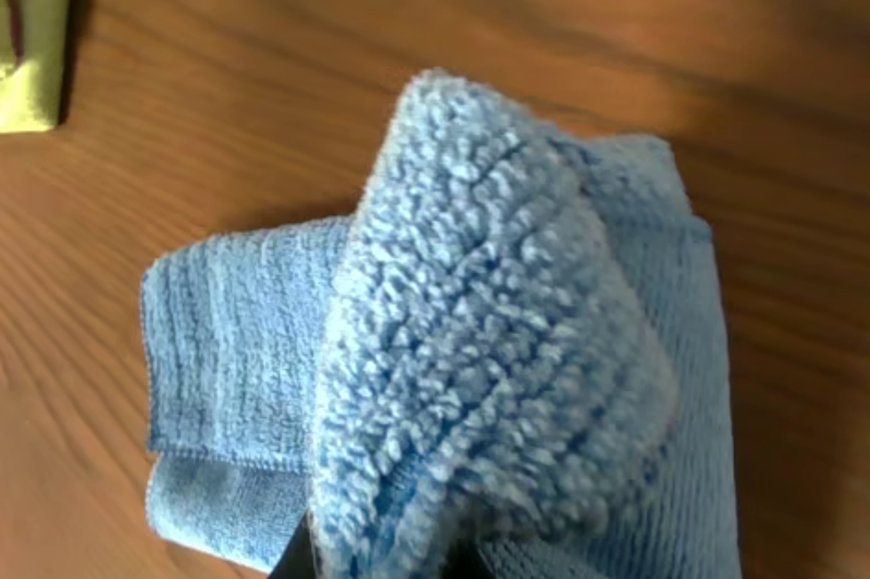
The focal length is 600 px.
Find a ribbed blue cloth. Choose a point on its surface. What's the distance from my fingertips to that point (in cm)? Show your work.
Where the fingertips would meet: at (372, 497), depth ~ 9.5 cm
Ribbed blue cloth: at (238, 295), depth ~ 17.9 cm
Forward = object depth - fingertip depth = 17.9 - 9.5 = 8.4 cm
Right of the fingertips ~ -4.0 cm
Down from the fingertips ~ -2.9 cm
Straight-line distance = sqrt(forward**2 + right**2 + down**2) = sqrt(8.4**2 + (-4.0)**2 + (-2.9)**2) = 9.7 cm
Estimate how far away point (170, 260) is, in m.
0.19
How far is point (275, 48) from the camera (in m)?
0.23
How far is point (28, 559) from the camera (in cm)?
30.6
